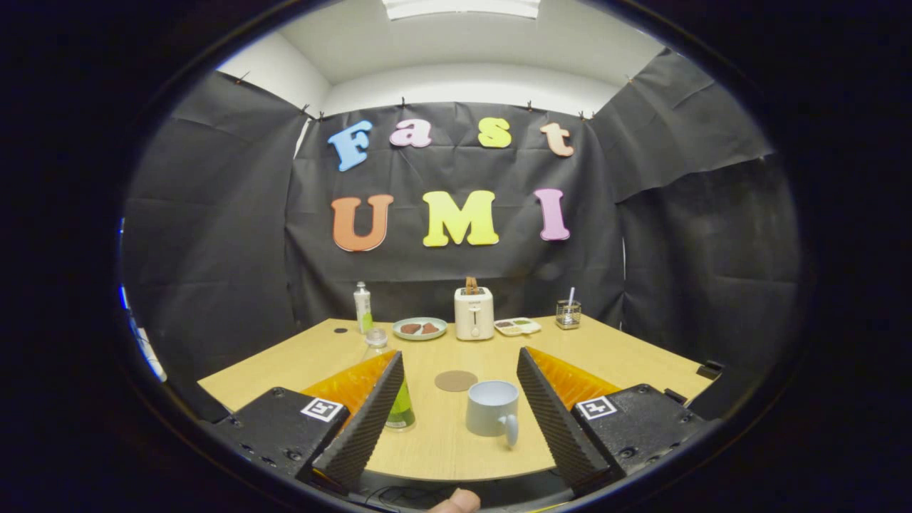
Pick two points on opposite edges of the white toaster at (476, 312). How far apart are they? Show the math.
Physical span ≈ 12.3 cm
Opposite edges: (455, 314), (493, 312)
Span in pixels = √((493 − 455)² + (314 − 312)²) = 38 px
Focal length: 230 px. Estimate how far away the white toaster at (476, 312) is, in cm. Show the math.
Depth = focal length × physical span ÷ span in pixels = 230 × 12.3 ÷ 38 = 74.4 cm
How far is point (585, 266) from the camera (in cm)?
106.0
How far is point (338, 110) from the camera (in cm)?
101.7
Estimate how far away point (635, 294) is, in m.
0.941
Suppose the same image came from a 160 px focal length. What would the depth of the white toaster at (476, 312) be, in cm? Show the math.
Depth = focal length × physical span ÷ span in pixels = 160 × 12.3 ÷ 38 = 51.8 cm
